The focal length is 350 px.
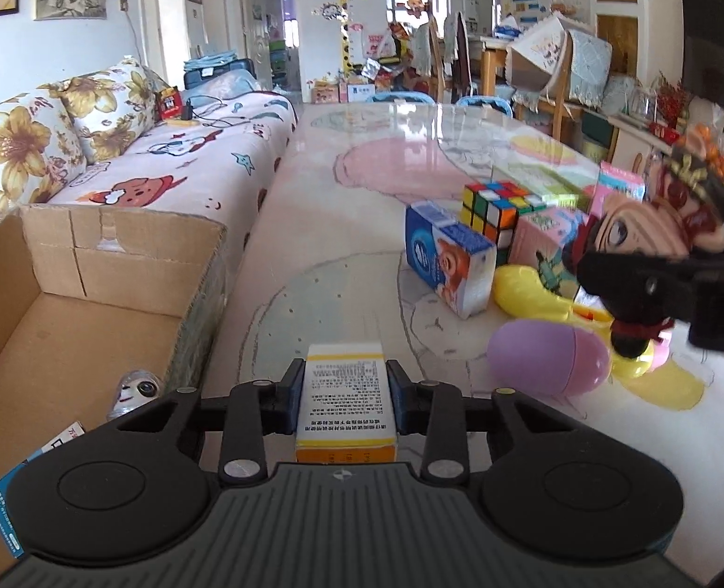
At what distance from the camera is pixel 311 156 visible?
44.6cm

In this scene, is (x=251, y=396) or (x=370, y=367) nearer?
(x=251, y=396)

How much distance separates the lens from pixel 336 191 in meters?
0.340

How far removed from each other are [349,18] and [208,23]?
1.723m

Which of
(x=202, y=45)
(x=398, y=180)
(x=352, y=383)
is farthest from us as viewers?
(x=202, y=45)

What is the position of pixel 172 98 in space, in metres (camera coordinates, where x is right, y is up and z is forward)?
(-0.974, 1.013, 1.405)

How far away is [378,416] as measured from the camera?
0.099 meters

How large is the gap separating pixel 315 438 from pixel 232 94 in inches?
73.98

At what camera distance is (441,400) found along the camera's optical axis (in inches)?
3.51

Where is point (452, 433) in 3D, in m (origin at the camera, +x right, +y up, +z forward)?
(0.021, -0.032, 0.073)

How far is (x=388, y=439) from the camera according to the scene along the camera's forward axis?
0.092 m

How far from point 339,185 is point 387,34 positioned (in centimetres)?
415.7

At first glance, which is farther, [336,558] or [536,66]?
[536,66]

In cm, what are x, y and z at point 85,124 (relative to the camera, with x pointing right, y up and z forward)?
(-100.4, 61.6, 85.5)

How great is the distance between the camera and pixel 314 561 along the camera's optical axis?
0.130 feet

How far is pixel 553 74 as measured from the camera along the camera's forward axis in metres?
1.388

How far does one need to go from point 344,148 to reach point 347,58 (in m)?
3.963

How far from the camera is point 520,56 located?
4.745 ft

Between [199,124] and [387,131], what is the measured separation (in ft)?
3.443

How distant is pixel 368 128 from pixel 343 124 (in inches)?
2.78

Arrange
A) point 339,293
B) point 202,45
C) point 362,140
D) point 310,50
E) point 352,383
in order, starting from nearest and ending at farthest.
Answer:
point 352,383 < point 339,293 < point 362,140 < point 202,45 < point 310,50

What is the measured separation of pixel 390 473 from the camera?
0.060 metres

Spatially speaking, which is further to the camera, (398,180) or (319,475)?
(398,180)
